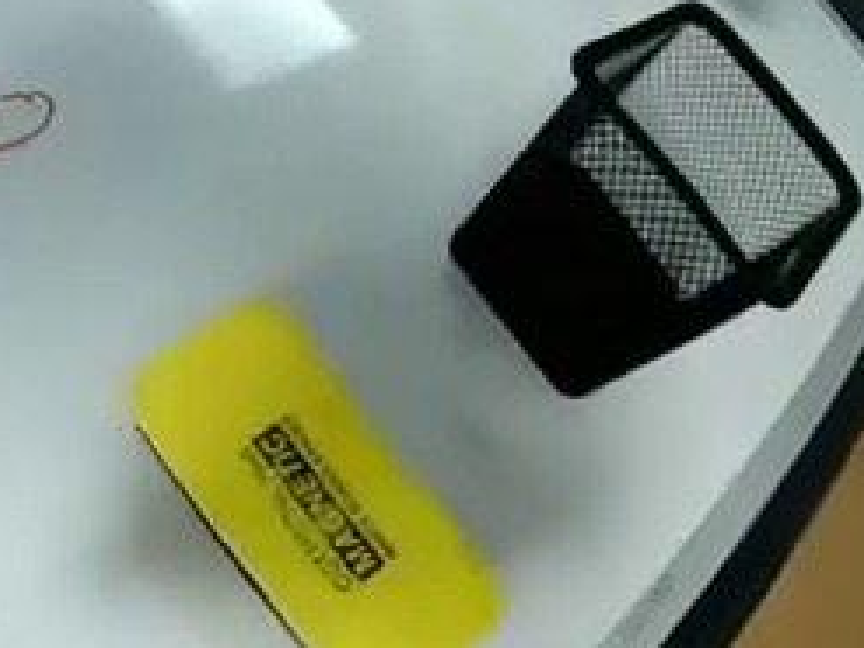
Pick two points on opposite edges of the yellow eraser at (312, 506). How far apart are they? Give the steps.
True span ≈ 4.9 cm
Opposite edges: (238, 564), (387, 448)
Span in the image = √((387 − 238)² + (564 − 448)²) = 189 px
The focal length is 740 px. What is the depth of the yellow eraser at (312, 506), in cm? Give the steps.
Distance = focal length × true span / span in the image = 740 × 4.9 / 189 = 19.2 cm
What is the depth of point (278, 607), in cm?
17.8
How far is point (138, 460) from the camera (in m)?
0.20
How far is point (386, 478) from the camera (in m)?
0.19
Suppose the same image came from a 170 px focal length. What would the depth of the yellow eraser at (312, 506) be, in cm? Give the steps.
Distance = focal length × true span / span in the image = 170 × 4.9 / 189 = 4.4 cm
